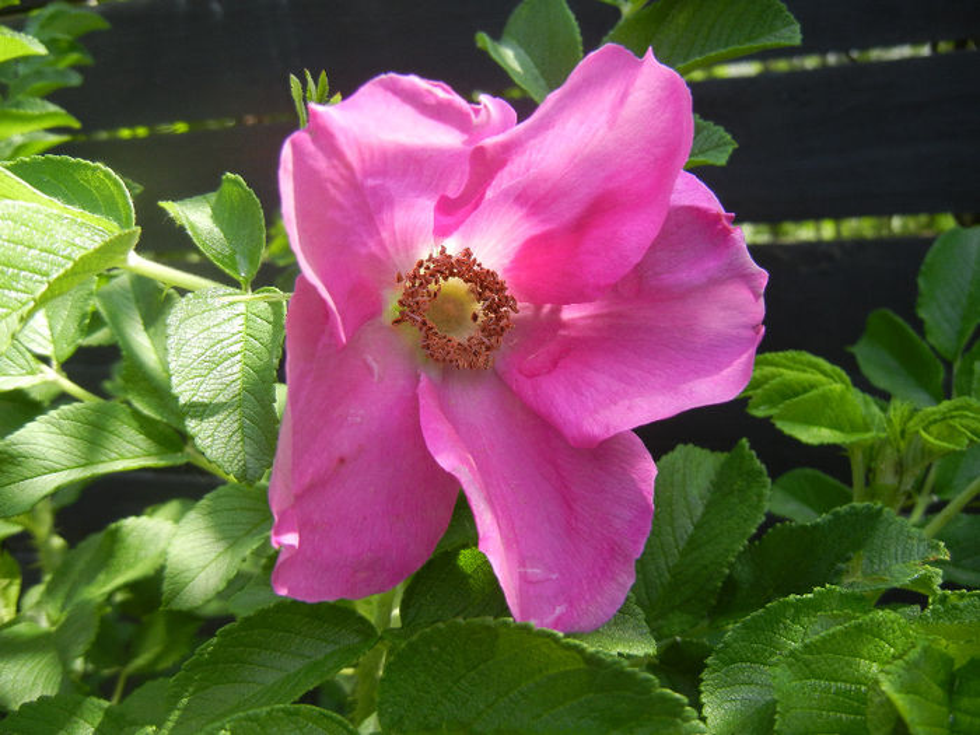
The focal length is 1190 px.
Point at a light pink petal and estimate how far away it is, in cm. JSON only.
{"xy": [353, 462], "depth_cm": 16.0}
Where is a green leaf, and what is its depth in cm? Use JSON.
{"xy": [833, 557], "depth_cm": 18.7}
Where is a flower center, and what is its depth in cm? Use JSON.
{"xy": [457, 308], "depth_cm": 19.1}
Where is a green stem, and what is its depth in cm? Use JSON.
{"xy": [374, 658], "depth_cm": 19.4}
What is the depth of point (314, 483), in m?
0.156
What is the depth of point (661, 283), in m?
0.171
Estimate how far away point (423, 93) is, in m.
0.154
